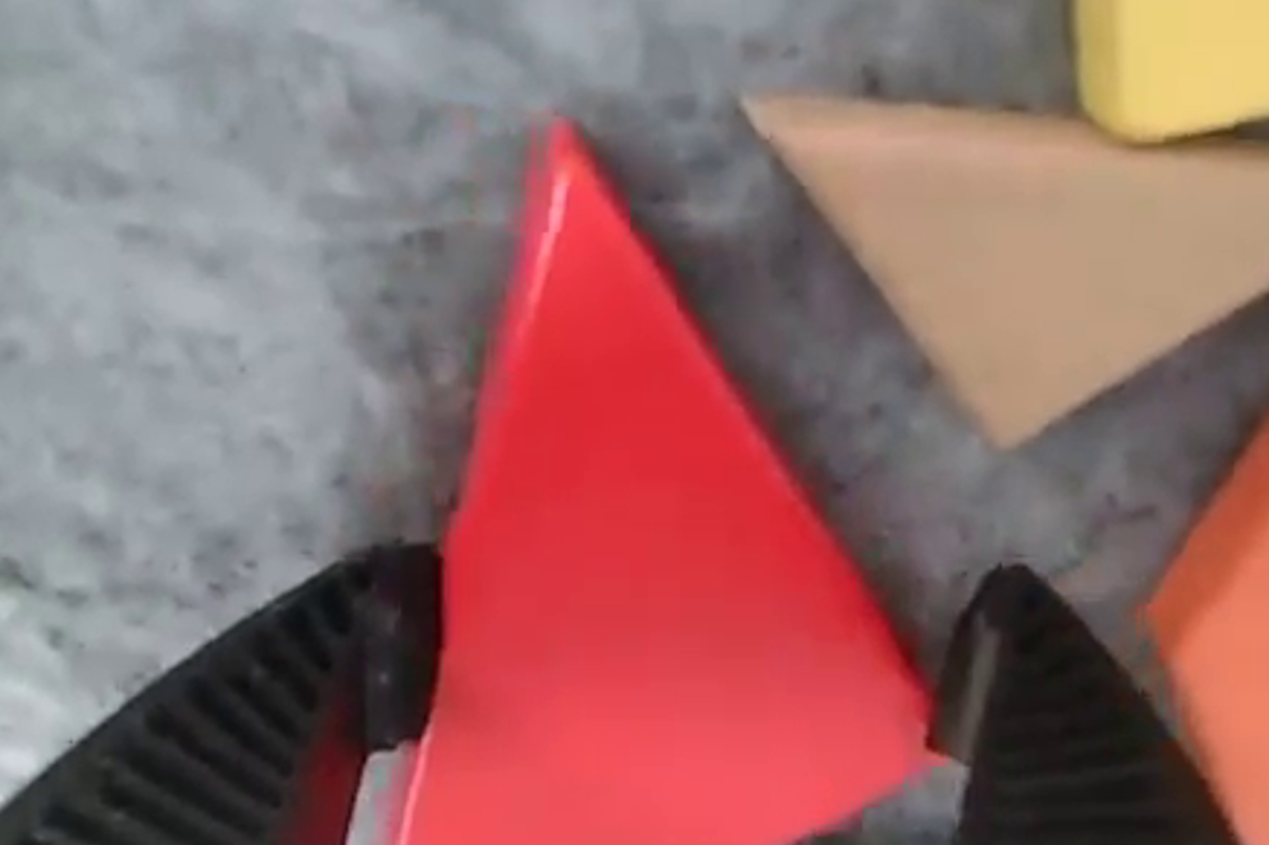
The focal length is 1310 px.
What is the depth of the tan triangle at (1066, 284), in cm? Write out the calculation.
Actual span ≈ 2.3 cm
Opposite edges: (1052, 421), (1083, 124)
Span in pixels = √((1083 - 1052)² + (421 - 124)²) = 299 px
Depth = focal length · actual span / span in pixels = 1310 · 2.3 / 299 = 10.1 cm
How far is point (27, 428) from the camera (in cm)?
11.2
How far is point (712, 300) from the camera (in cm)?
10.4
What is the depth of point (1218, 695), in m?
0.112
